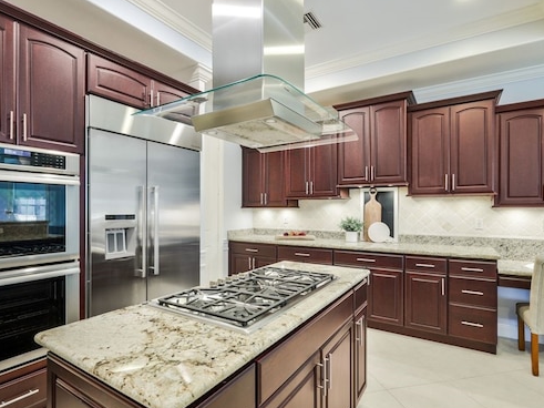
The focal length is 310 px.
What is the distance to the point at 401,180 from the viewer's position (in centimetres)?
355

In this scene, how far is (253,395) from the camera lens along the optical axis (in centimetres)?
99

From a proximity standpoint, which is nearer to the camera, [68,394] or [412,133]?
[68,394]

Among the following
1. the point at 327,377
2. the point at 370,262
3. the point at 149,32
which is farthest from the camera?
the point at 370,262

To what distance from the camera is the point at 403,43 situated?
11.0 ft

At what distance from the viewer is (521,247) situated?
326 cm

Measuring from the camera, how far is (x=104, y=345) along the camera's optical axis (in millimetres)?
1015

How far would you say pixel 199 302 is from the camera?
1.42 metres

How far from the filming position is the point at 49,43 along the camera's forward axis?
2123mm

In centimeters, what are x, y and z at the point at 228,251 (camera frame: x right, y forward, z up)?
(-63, 447, -69)

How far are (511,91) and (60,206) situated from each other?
4.46 m

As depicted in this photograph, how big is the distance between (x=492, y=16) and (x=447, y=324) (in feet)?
9.60

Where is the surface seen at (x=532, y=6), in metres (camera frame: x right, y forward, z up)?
(2.23, 2.74, 1.69)

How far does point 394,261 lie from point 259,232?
7.41 feet

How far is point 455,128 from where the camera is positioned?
3370mm

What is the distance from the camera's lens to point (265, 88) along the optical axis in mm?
1443

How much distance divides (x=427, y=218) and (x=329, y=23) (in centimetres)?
243

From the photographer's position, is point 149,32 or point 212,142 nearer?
point 149,32

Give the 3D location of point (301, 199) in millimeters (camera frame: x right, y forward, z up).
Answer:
(411, 4293, 61)

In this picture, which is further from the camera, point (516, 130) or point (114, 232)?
point (516, 130)

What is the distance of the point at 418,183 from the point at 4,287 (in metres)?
3.79

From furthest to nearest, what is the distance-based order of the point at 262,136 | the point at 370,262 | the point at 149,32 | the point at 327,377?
1. the point at 370,262
2. the point at 149,32
3. the point at 262,136
4. the point at 327,377

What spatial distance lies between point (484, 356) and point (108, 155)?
3746 mm
